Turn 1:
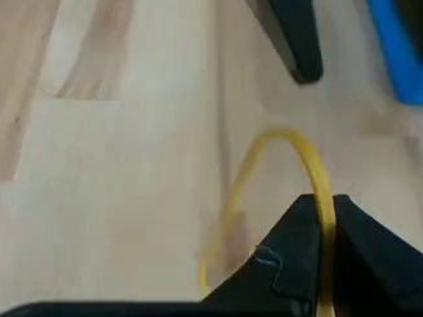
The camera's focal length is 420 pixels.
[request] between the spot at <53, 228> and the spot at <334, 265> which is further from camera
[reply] The spot at <53, 228>
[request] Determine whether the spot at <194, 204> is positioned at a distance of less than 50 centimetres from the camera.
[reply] Yes
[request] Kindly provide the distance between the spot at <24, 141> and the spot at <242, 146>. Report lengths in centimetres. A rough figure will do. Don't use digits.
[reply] Eleven centimetres
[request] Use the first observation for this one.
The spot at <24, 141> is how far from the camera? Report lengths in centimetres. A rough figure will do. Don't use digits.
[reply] Twenty-three centimetres
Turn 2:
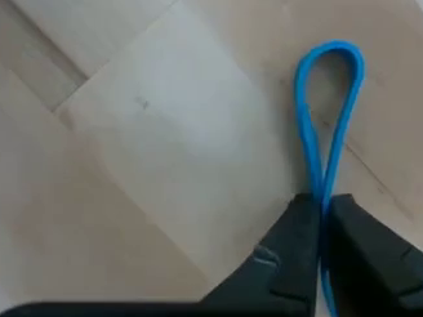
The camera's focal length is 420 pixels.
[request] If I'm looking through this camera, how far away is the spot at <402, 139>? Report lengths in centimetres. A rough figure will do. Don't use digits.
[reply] Ten centimetres
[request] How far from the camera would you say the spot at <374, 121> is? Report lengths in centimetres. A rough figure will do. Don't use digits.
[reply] Ten centimetres
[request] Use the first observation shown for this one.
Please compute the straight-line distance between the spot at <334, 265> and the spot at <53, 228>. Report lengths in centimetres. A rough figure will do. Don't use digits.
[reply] Fifteen centimetres
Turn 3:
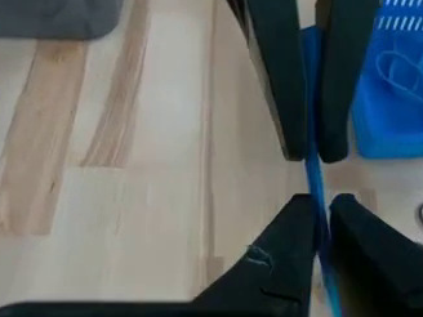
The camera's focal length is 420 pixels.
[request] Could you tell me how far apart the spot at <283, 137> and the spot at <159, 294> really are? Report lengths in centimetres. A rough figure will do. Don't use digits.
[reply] Twenty centimetres
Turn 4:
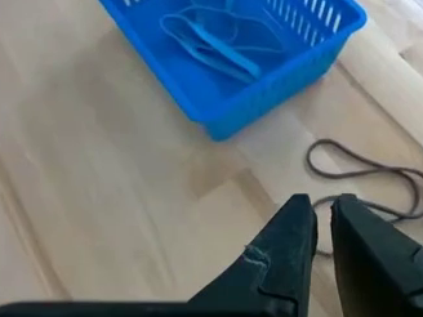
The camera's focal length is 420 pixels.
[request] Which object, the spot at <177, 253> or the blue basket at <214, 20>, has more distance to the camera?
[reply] The blue basket at <214, 20>
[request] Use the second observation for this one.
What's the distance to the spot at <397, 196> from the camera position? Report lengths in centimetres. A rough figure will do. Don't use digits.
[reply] Ten centimetres
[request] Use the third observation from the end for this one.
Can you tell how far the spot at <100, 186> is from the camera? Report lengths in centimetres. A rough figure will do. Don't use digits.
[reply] Eleven centimetres
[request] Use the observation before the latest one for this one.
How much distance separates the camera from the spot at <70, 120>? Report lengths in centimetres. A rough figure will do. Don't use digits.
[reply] Thirty-three centimetres
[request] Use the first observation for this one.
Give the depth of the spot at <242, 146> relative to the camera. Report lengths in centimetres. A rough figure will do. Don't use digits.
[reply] Twenty-three centimetres
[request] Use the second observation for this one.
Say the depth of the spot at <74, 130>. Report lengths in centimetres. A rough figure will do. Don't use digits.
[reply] Eleven centimetres
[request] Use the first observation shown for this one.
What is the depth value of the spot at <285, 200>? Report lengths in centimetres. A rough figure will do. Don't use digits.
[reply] Twenty-two centimetres
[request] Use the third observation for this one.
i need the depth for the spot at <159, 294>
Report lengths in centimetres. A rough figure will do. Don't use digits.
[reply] Twenty-seven centimetres
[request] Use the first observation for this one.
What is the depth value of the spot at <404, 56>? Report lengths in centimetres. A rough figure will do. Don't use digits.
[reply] Twenty-three centimetres
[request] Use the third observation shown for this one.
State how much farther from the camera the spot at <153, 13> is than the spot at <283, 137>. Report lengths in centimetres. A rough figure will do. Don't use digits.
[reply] Twenty-eight centimetres
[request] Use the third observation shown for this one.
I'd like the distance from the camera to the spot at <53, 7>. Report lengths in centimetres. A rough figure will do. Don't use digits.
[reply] Thirty-three centimetres
